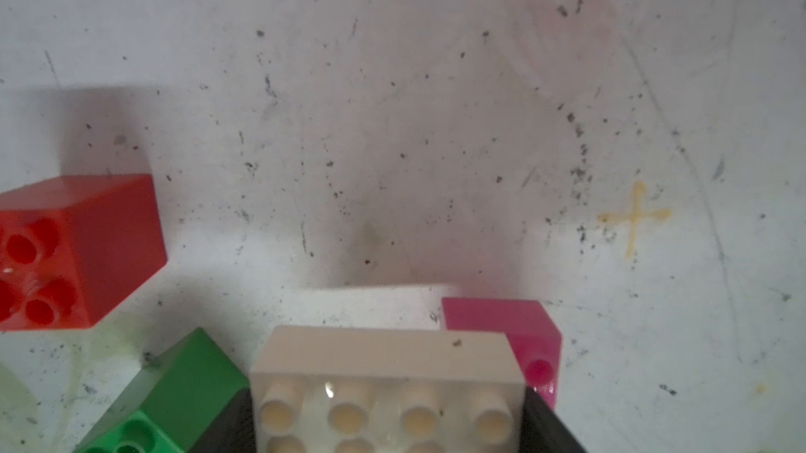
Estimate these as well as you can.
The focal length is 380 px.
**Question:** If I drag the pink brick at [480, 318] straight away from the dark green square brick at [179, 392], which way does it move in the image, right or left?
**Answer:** right

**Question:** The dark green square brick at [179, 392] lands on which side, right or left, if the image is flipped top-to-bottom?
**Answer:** left

